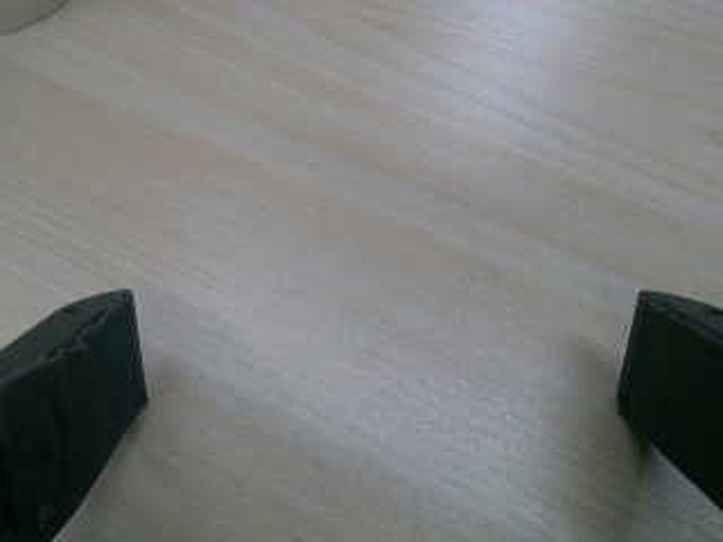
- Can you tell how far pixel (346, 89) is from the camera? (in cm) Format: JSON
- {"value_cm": 14.2}
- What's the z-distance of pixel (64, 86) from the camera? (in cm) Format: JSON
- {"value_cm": 13.9}
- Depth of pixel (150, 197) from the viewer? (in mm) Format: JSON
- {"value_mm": 123}
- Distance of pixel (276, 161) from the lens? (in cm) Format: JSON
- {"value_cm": 13.0}
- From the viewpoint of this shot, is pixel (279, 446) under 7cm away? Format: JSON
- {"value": false}
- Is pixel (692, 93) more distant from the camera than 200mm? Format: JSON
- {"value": false}
